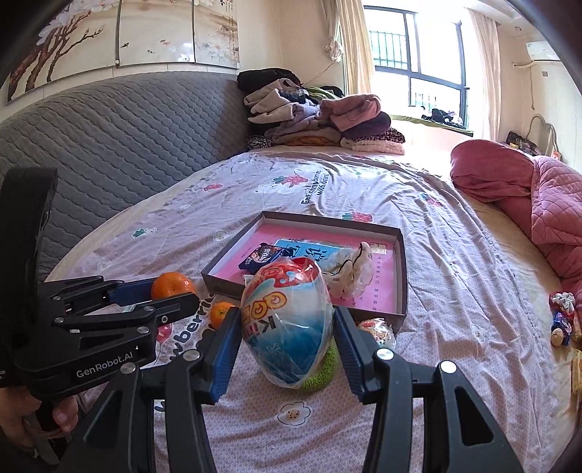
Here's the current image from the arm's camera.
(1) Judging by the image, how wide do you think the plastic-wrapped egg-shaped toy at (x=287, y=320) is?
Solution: 4.3 centimetres
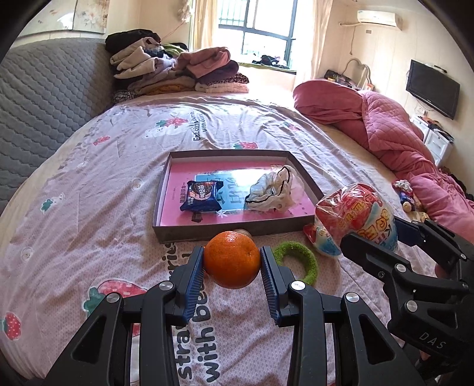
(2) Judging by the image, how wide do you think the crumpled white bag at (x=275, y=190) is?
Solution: 10.2 centimetres
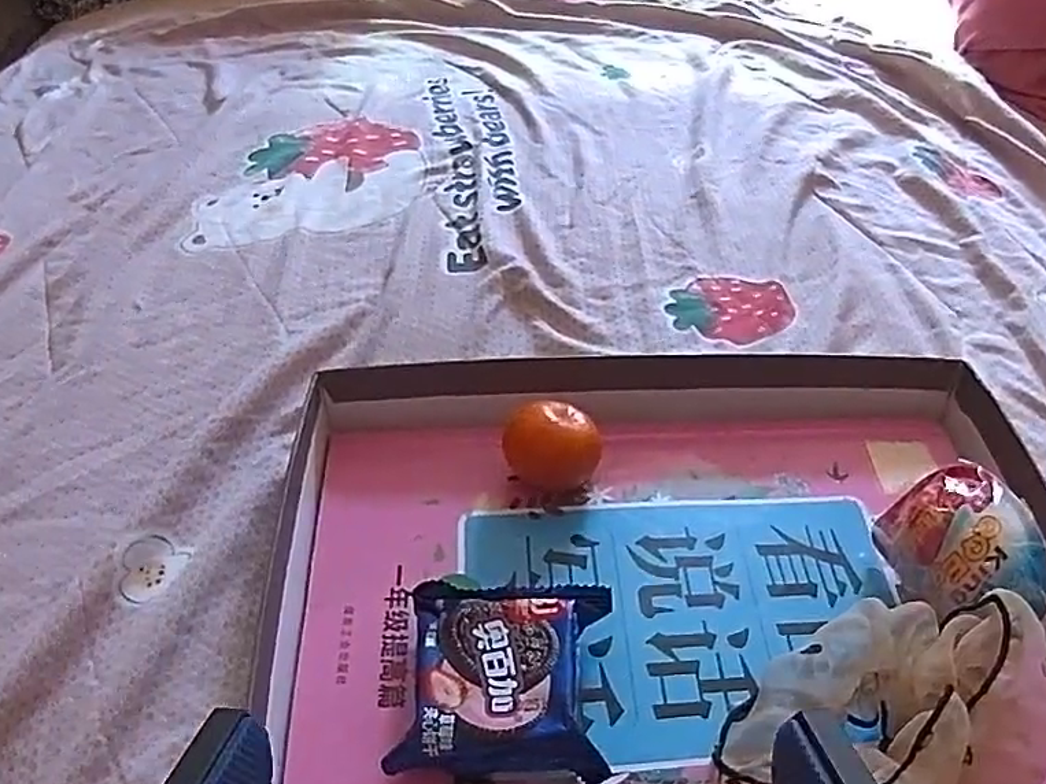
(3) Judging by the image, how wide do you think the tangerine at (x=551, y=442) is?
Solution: 3.9 centimetres
